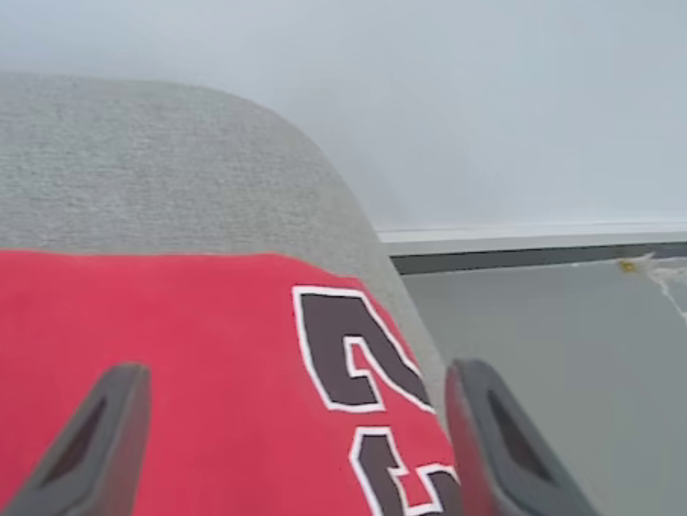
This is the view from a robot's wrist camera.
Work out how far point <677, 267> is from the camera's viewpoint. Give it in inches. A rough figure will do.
About 42 in

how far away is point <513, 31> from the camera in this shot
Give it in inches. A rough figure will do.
About 25 in

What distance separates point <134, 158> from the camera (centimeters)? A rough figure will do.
About 32 cm

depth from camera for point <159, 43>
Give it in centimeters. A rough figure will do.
About 52 cm

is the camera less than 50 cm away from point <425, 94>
Nope

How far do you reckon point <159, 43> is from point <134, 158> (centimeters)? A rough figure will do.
About 22 cm

